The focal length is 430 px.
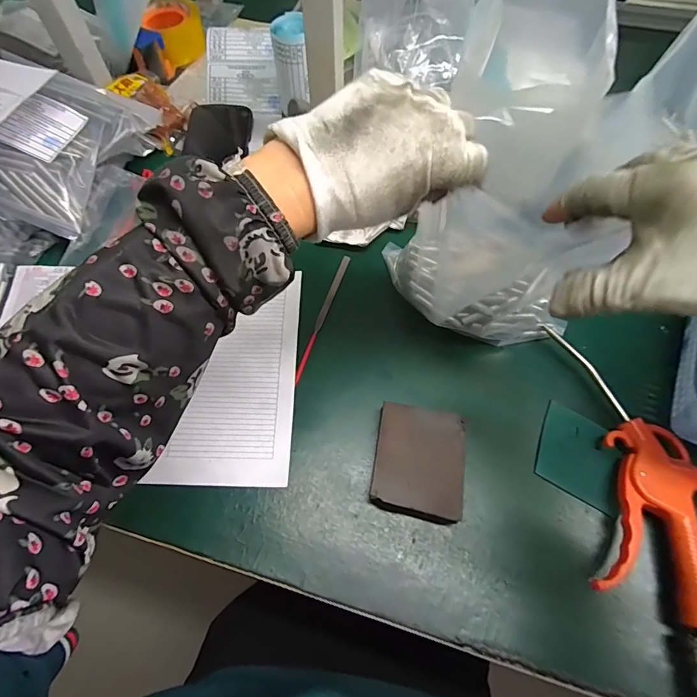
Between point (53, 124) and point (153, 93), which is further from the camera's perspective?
point (153, 93)

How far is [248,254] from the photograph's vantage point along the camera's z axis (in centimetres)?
20.1

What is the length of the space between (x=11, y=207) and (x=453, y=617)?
0.54 meters

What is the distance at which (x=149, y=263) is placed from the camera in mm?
191

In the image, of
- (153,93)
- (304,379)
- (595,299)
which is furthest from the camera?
(153,93)

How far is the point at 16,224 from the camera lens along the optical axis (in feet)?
1.42

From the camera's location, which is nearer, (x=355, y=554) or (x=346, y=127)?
(x=346, y=127)

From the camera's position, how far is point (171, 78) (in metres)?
0.61

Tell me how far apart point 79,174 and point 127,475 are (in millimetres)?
343

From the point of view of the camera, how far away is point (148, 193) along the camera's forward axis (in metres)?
0.20

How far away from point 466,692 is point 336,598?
1.022 feet

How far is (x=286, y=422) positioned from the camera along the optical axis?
1.228 feet

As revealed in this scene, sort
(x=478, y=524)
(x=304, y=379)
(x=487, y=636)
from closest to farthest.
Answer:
1. (x=487, y=636)
2. (x=478, y=524)
3. (x=304, y=379)

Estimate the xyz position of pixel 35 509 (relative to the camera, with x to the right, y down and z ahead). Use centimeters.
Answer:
(-13.2, 6.7, 17.9)

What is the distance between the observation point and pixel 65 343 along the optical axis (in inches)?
7.03

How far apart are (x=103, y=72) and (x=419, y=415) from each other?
55.6 centimetres

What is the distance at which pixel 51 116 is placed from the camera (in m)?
0.42

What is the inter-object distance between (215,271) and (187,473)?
22.0 cm

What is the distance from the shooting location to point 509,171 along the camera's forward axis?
36.6 centimetres

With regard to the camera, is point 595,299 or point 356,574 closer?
point 595,299

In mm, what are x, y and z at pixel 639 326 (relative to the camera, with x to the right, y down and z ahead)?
(278, -22, 419)

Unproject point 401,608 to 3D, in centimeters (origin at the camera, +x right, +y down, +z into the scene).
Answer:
(3.7, 18.5, 31.6)

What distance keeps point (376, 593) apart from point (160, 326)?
0.812ft
